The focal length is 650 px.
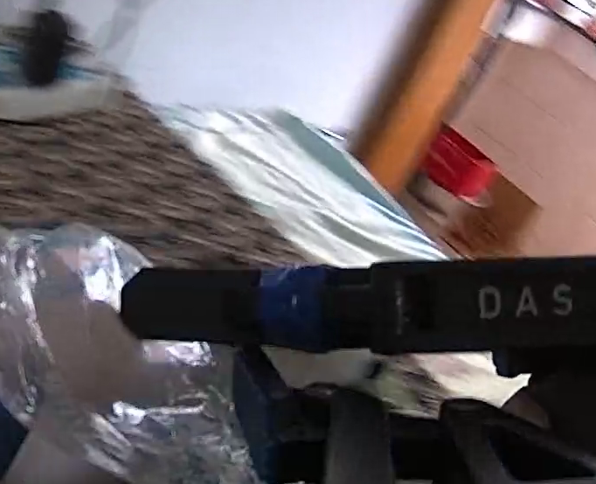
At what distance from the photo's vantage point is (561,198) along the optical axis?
8.595 ft

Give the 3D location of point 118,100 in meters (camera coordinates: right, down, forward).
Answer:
(-0.193, -0.154, 0.678)

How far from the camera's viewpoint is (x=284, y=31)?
1146 millimetres

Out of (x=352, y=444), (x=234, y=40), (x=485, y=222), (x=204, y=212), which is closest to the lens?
(x=352, y=444)

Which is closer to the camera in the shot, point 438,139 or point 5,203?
point 5,203

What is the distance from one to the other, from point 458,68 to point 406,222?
0.872m

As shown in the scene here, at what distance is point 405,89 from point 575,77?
1.255 meters

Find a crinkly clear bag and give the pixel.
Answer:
[64, 319]

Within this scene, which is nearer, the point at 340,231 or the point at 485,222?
the point at 340,231

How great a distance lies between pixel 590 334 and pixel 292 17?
3.608ft

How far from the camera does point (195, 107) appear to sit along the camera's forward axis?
40.15 inches

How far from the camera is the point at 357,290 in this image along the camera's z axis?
0.421 feet

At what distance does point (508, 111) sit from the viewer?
104.13 inches

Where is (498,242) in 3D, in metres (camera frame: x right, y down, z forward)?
(0.893, 0.010, 2.799)

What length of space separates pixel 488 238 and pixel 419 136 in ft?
3.532

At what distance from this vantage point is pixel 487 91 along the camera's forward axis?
2.670 meters

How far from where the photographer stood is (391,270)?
0.125m

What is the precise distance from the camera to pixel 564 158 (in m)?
2.566
